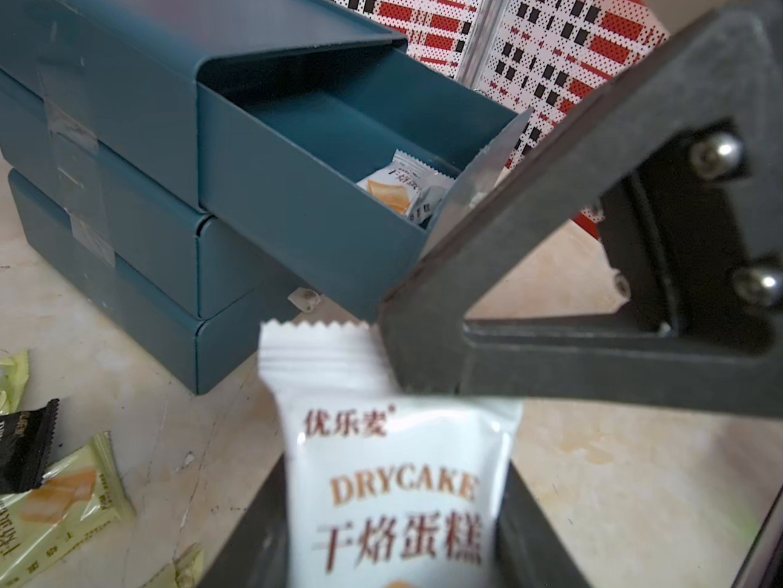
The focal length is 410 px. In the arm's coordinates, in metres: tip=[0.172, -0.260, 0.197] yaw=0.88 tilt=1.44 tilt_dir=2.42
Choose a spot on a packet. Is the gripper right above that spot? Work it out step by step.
Packet: at (394, 445)
Where the gripper would land: (390, 469)
Offset right in the picture ≈ -0.008 m
Offset up in the picture ≈ -0.011 m (measured in the arm's xy plane; from this camera angle, the point appears above the landing spot)
Picture right, in the arm's axes = (cos(yaw), sin(yaw)) = (cos(0.88), sin(0.88)) = (0.637, 0.771)
Picture up, in the arm's axes = (-sin(yaw), cos(yaw)) = (-0.771, 0.637)
Move = offset right × picture right + offset up × picture up = -0.008 × (0.637, 0.771) + (-0.011) × (-0.771, 0.637) = (0.003, -0.013) m
New position = tip + move = (0.172, -0.260) + (0.003, -0.013) = (0.175, -0.273) m
Length of the move = √(0.003² + (-0.013)²) = 0.013 m
Lined up (within 0.02 m)? 0.013 < 0.02, so yes
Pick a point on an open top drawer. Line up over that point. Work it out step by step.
Open top drawer: at (293, 206)
Where the gripper would land: (390, 469)
Offset right in the picture ≈ -0.042 m
Offset up in the picture ≈ 0.098 m
Picture right, in the arm's axes = (cos(yaw), sin(yaw)) = (cos(0.88), sin(0.88)) = (0.637, 0.771)
Picture up, in the arm's axes = (-sin(yaw), cos(yaw)) = (-0.771, 0.637)
Move = offset right × picture right + offset up × picture up = -0.042 × (0.637, 0.771) + 0.098 × (-0.771, 0.637) = (-0.102, 0.030) m
New position = tip + move = (0.172, -0.260) + (-0.102, 0.030) = (0.070, -0.230) m
Length of the move = √((-0.102)² + 0.030²) = 0.106 m
Already lined up (within 0.02 m)? 0.106 ≥ 0.02, so no
